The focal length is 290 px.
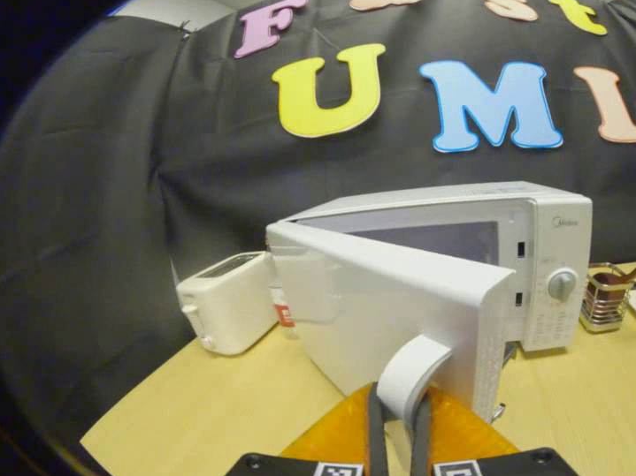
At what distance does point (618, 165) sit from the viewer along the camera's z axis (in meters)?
0.409

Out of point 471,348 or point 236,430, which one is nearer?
point 471,348

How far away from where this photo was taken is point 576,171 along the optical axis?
0.481 meters

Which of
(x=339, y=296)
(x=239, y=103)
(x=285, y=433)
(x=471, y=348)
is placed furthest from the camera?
(x=239, y=103)

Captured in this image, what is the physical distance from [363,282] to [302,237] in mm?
110

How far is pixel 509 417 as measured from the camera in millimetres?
215

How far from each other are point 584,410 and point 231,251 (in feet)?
3.198

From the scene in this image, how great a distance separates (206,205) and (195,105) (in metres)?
0.439

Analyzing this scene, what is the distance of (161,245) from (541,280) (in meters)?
1.074

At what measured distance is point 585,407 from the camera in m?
0.162

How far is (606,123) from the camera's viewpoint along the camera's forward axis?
404 mm

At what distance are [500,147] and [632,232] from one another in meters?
0.491

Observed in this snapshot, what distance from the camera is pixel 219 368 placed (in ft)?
1.640

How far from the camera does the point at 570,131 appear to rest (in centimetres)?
46.9

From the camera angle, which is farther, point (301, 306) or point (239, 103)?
point (239, 103)

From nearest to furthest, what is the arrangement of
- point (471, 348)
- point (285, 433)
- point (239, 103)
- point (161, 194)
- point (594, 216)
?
point (471, 348) → point (285, 433) → point (594, 216) → point (239, 103) → point (161, 194)

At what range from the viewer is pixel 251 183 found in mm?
834

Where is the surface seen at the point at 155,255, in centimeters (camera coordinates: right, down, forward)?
(-59.2, 5.5, 89.2)

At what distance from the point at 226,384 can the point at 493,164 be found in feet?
2.659

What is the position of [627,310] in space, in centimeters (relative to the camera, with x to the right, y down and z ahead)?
(56.7, 14.9, 26.9)

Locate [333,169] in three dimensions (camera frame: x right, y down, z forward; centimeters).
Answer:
(3.3, -21.1, 74.5)

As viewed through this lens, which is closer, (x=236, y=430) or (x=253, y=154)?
(x=236, y=430)

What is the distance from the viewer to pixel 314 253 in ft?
0.764
